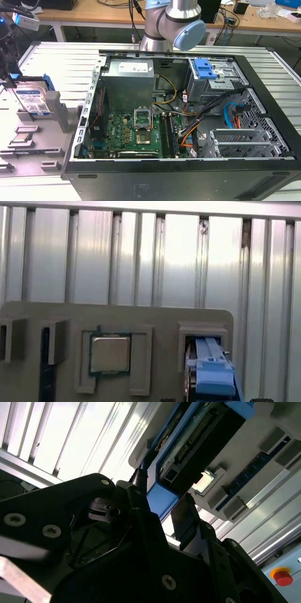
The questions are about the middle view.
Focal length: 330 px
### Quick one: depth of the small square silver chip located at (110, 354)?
about 28.3 centimeters

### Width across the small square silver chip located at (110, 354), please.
about 3.2 centimeters

